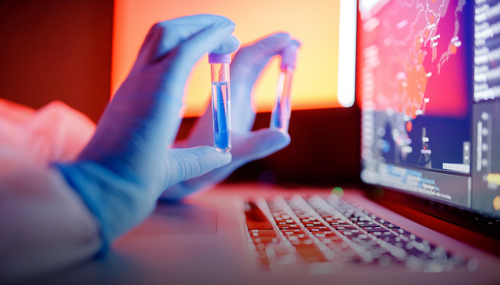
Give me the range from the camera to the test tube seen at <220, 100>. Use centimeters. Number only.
36.7
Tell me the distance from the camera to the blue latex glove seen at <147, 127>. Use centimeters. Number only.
31.0
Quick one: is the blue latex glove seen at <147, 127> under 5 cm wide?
Nope.
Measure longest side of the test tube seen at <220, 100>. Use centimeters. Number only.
8.2
